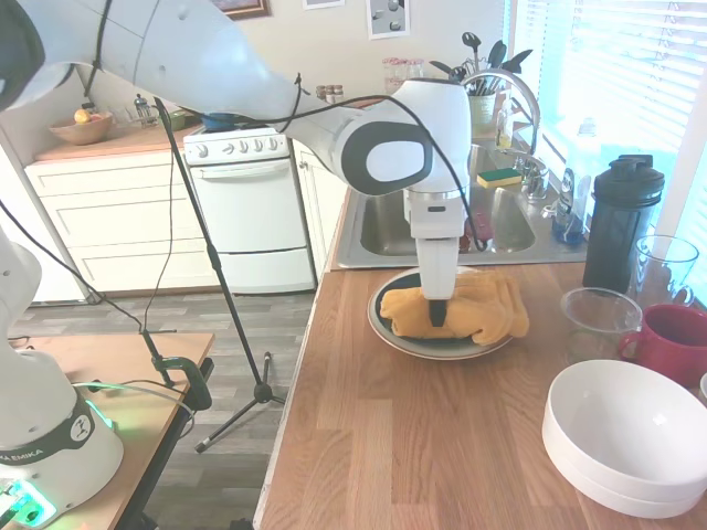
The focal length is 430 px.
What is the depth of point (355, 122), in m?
0.50
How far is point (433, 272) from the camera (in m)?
0.53
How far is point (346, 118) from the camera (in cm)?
53.4
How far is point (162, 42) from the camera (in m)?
0.38
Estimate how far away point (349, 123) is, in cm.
50.8
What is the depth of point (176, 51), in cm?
38.5
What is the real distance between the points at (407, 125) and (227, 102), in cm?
19.7
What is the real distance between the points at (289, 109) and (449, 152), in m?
0.21
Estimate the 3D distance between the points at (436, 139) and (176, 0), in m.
0.30
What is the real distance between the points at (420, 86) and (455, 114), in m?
0.05
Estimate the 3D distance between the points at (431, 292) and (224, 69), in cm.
33.5
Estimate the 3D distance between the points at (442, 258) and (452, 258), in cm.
1.2
